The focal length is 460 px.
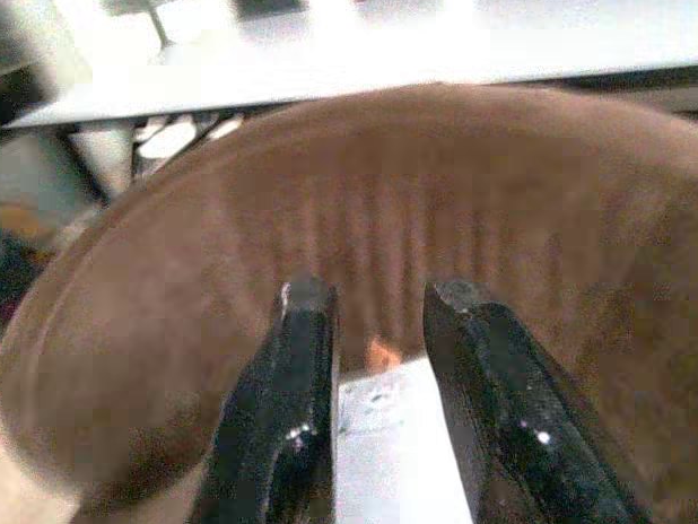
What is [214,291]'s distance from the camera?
1.649 ft

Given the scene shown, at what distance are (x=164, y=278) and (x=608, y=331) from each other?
425 mm

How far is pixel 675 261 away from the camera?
31.4cm

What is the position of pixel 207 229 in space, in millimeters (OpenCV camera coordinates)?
(-155, -35, 497)

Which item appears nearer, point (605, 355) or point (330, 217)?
point (605, 355)

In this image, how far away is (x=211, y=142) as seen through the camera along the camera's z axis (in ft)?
1.75

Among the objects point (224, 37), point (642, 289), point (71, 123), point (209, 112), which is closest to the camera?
point (642, 289)

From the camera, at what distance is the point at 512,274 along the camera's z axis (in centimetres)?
39.4

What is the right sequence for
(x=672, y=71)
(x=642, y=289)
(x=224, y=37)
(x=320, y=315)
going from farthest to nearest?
(x=224, y=37) > (x=672, y=71) > (x=642, y=289) > (x=320, y=315)

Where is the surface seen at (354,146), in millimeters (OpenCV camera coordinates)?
(5, -118, 461)

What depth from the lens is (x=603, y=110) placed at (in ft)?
1.27

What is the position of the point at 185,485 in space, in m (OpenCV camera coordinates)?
(-0.194, 0.265, 0.539)

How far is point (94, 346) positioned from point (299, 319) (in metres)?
0.47

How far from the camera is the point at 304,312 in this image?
76mm

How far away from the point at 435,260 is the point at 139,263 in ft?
1.02

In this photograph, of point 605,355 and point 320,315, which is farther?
point 605,355

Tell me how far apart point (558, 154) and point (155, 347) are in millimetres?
442

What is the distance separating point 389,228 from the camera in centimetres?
44.7

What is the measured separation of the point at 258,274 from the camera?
1.635 ft

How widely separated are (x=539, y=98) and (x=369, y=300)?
252 mm

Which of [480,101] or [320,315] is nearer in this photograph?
[320,315]

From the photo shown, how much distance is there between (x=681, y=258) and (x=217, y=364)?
45.1 centimetres

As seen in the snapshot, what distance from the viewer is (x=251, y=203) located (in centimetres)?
49.2
